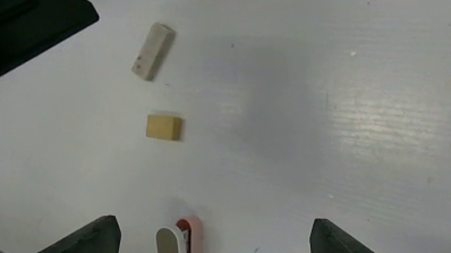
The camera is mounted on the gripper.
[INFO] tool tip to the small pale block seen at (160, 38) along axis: 29 cm
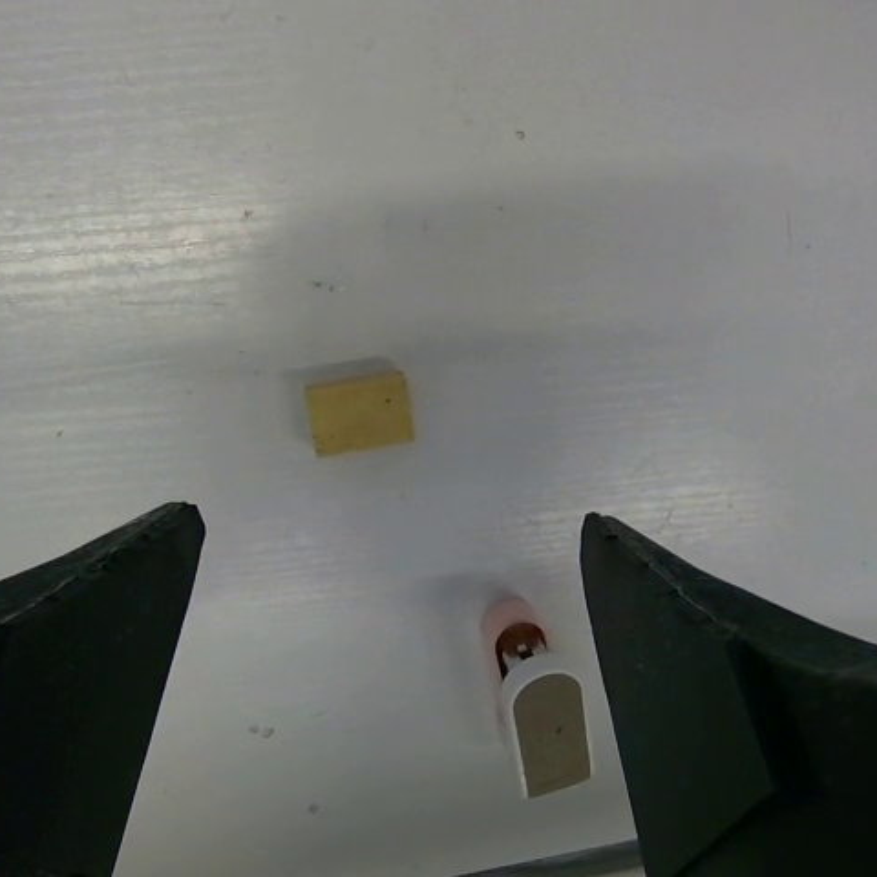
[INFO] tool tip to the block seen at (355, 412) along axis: 7 cm
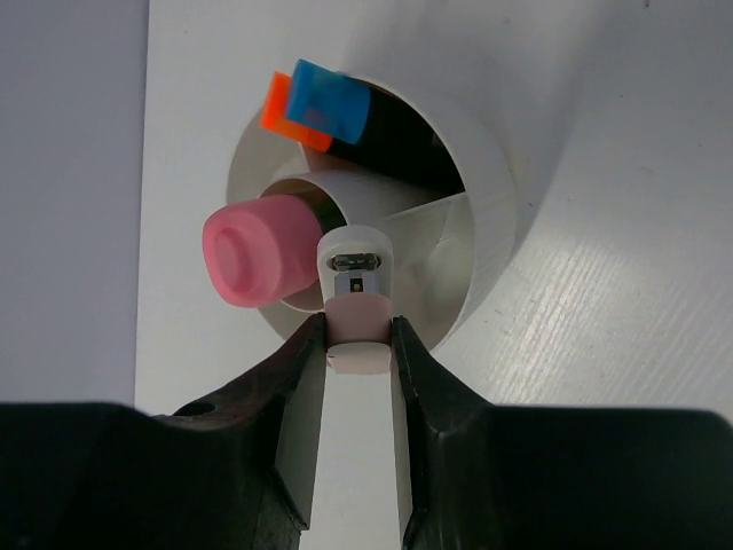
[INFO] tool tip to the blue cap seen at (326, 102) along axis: 9 cm
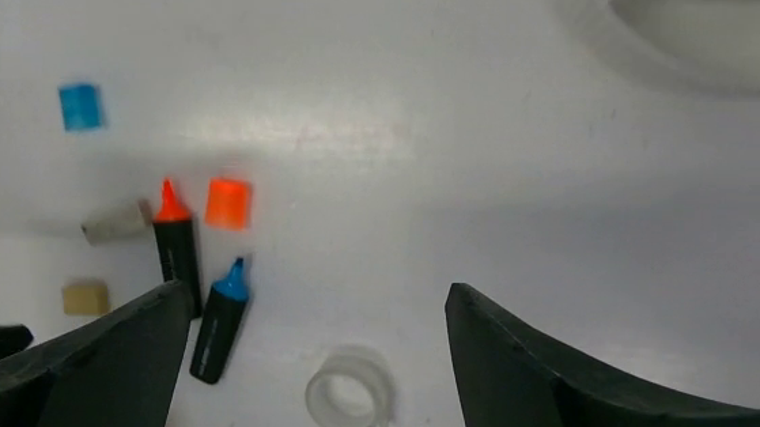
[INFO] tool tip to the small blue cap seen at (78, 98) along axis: 23 cm
